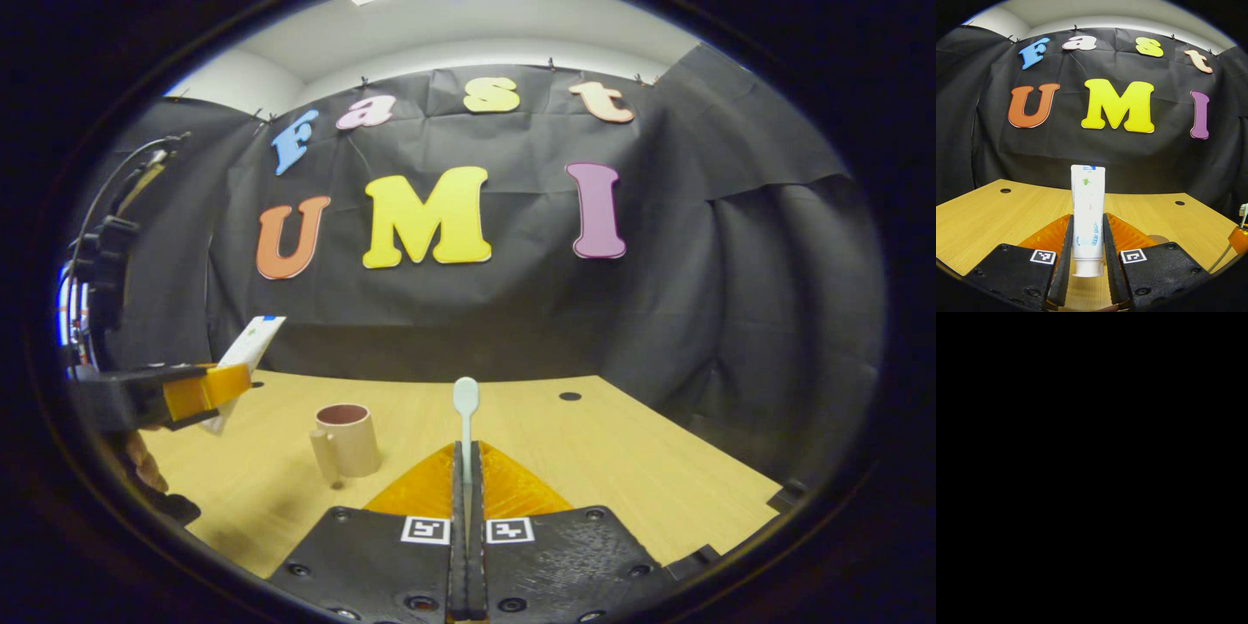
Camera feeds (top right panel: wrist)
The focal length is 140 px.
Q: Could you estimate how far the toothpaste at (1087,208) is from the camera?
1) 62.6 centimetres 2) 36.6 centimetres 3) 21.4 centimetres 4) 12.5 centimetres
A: 4) 12.5 centimetres
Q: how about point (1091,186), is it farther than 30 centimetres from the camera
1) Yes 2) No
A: 2) No
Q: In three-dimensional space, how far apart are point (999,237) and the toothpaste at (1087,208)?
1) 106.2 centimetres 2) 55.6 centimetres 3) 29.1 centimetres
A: 3) 29.1 centimetres
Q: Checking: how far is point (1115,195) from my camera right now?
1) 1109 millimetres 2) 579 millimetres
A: 2) 579 millimetres
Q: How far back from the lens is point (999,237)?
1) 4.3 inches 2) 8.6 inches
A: 2) 8.6 inches
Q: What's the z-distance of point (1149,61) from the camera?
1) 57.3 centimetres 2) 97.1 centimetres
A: 1) 57.3 centimetres
